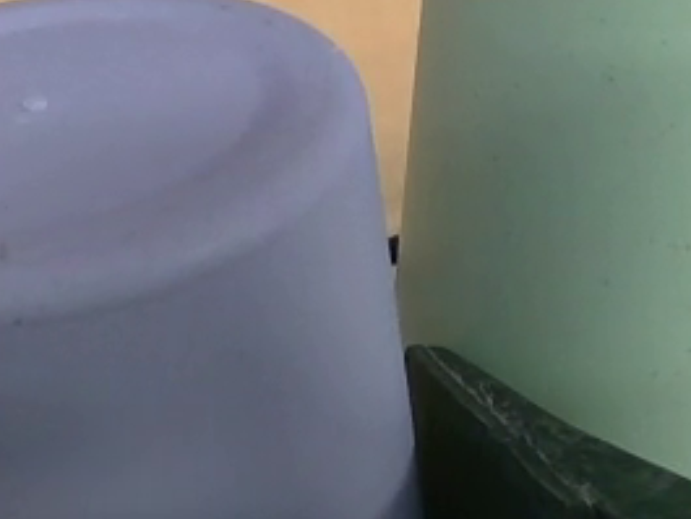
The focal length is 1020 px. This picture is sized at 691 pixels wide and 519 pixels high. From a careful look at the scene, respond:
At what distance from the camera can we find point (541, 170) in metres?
0.13

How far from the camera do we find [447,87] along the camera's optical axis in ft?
0.46

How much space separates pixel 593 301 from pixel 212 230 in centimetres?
6.6

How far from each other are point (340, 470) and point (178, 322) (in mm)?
27

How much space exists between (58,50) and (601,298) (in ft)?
0.24

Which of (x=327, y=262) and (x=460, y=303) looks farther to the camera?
(x=460, y=303)

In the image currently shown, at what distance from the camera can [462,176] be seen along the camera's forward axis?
140 mm

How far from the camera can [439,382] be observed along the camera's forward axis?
5.20 inches

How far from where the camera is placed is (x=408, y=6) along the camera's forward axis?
492 millimetres

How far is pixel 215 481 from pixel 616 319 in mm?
64

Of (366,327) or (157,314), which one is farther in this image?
(366,327)

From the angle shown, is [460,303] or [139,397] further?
[460,303]

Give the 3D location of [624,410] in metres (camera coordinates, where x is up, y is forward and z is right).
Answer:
(-0.020, 0.139, 0.035)

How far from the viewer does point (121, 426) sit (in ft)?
0.27

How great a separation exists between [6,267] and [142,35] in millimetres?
36

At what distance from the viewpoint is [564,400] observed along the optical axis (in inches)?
5.60

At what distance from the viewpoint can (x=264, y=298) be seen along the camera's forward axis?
3.44 inches

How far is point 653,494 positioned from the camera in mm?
93

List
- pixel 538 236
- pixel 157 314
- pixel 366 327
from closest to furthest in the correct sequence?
pixel 157 314
pixel 366 327
pixel 538 236

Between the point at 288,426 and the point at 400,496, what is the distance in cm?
2.5

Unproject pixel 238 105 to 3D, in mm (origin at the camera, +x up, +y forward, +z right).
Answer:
(15, 97, -10)

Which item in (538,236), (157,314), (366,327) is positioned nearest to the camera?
(157,314)

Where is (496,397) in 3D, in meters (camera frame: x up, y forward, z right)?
(-0.016, 0.121, 0.017)
